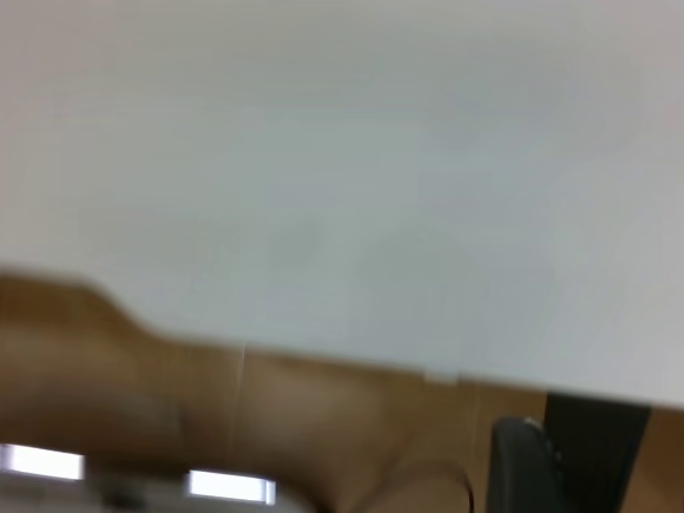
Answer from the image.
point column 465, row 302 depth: 426 mm
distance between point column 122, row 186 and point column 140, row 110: 48 mm
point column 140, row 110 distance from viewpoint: 435 mm
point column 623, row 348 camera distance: 424 mm
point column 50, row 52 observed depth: 437 mm
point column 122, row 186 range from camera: 430 mm
